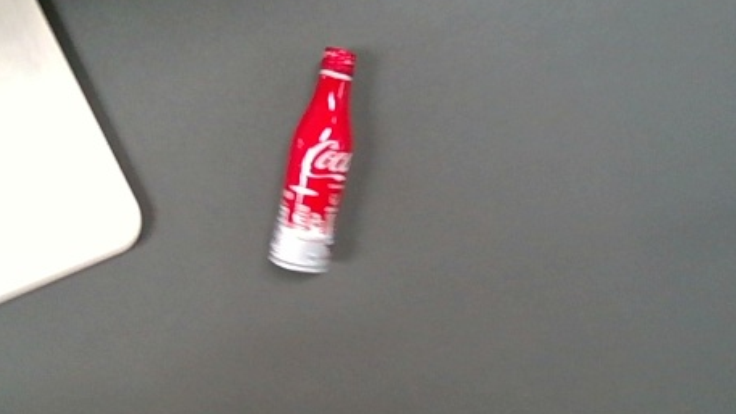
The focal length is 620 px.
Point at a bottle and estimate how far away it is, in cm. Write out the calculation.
Location: (321, 145)
Edges: (295, 269), (342, 50)
Apparent size = √((342 - 295)² + (269 - 50)²) = 224 px
Actual size ≈ 18.6 cm
Depth = focal length · actual size / apparent size = 620 · 18.6 / 224 = 51.5 cm
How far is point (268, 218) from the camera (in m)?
0.57
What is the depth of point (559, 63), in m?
0.53
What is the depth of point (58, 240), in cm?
57.7
